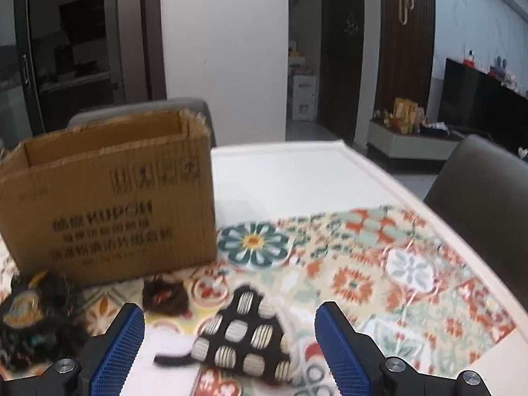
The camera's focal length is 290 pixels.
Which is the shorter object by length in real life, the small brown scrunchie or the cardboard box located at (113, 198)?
small brown scrunchie
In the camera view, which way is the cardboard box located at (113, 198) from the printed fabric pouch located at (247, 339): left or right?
left
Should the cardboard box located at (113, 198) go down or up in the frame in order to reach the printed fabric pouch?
down
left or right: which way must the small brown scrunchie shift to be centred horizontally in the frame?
right
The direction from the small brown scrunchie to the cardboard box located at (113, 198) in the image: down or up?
up
